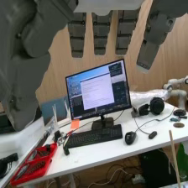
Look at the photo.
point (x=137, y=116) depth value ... 1.004 m
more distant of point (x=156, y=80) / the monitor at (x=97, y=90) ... point (x=156, y=80)
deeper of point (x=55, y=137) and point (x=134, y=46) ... point (x=134, y=46)
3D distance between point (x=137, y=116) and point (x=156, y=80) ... 1.786 m
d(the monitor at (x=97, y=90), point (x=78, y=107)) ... 0.212 m
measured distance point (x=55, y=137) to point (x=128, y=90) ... 0.702 m
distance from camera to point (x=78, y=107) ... 1.038 m
